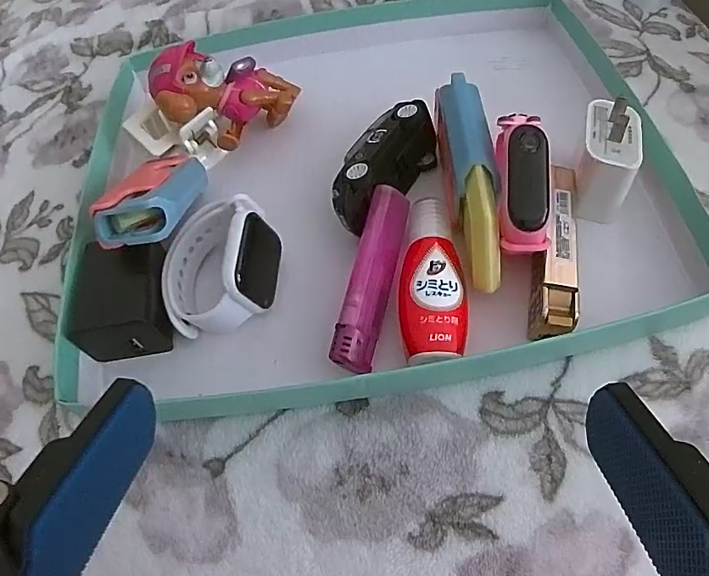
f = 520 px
> Between the spot at (215, 120) and the spot at (247, 472), what's closest to the camera?
[A] the spot at (215, 120) [B] the spot at (247, 472)
B
> If you measured straight from the spot at (215, 120) to the spot at (616, 399) with a ruler, what would you get?
[A] 10 centimeters [B] 16 centimeters [C] 24 centimeters [D] 7 centimeters
C
> Judging from the image, how far is the spot at (247, 472) from the spot at (446, 292)?
[A] 11 centimeters [B] 5 centimeters
A
> Find out if the spot at (616, 399) is farther than 19 centimeters from the camera
[A] Yes [B] No
B
> please estimate depth for the spot at (34, 498)
[A] 3 centimeters [B] 7 centimeters
B
> Estimate the camera's range to the spot at (697, 349).
[A] 13 centimeters [B] 9 centimeters [C] 6 centimeters [D] 20 centimeters
D
> Depth to the spot at (446, 292), please.
[A] 38 centimeters [B] 21 centimeters
B
